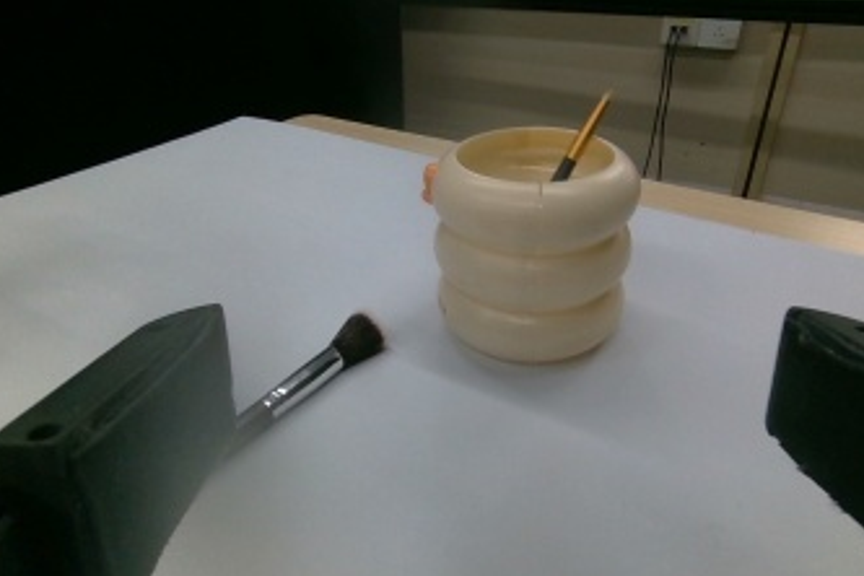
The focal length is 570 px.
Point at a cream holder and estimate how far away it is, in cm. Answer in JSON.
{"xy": [535, 240], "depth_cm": 24.9}
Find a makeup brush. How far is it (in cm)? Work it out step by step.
Location: (359, 341)
Endpoints: (229, 452), (376, 325)
Size in pixels = √((376 - 229)² + (452 - 325)²) = 194 px
Real size ≈ 9.5 cm
Distance from the camera = focal length · real size / size in pixels = 570 · 9.5 / 194 = 27.9 cm
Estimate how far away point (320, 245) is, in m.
0.41
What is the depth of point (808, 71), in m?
1.26
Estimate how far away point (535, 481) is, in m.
0.23
